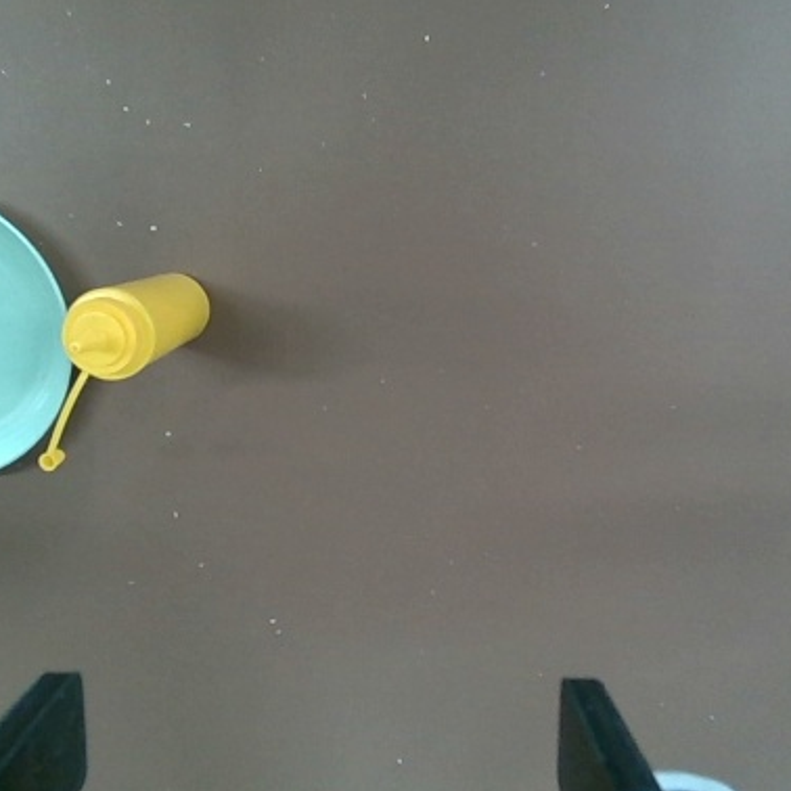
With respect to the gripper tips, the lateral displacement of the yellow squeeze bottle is 11.7 cm left.
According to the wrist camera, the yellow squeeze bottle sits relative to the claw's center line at 6.9 cm up.
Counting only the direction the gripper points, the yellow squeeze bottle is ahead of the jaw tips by 25.2 cm.
